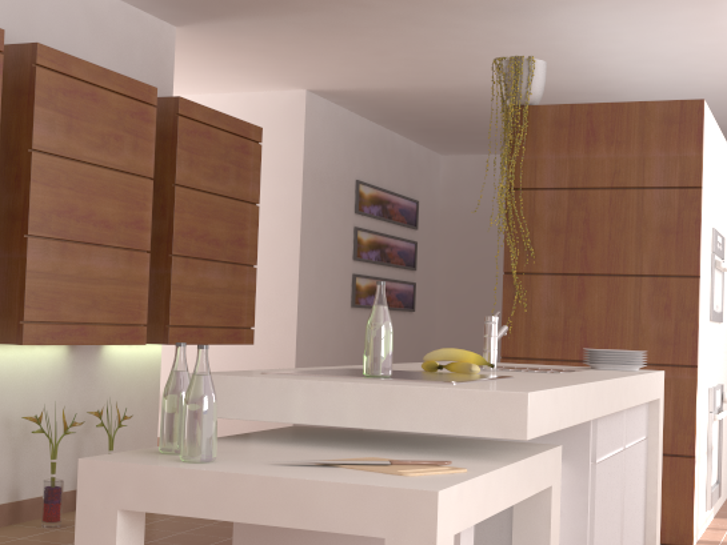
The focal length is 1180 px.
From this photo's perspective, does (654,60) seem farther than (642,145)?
Yes

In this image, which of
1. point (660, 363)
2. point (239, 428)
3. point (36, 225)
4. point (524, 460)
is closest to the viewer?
point (524, 460)

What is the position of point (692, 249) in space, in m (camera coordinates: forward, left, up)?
(5.29, -1.47, 0.10)

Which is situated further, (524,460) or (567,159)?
(567,159)

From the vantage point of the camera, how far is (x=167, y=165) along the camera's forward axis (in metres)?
5.70

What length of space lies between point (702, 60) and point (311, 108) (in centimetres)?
263

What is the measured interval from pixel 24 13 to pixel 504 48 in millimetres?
2677

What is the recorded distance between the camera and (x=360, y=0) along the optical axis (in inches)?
225

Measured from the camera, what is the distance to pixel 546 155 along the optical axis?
556cm

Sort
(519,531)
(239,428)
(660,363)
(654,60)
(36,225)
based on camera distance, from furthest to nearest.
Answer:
(239,428), (654,60), (660,363), (36,225), (519,531)

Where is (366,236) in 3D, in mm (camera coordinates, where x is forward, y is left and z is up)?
(8996, -20, 274)

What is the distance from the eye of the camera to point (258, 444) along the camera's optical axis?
8.86ft

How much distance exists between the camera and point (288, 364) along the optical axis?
7.88m

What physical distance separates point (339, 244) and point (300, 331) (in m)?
0.88

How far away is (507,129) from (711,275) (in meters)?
1.22

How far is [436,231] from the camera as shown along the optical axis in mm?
10621

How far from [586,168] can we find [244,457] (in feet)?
11.3

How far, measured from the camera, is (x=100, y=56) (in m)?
5.72

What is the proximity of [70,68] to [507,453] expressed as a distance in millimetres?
2947

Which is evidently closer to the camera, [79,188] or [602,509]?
[602,509]

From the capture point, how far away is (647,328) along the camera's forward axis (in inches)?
211

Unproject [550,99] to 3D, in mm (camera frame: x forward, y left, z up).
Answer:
(7974, -1257, 1167)

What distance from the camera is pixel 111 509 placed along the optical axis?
2.27 meters
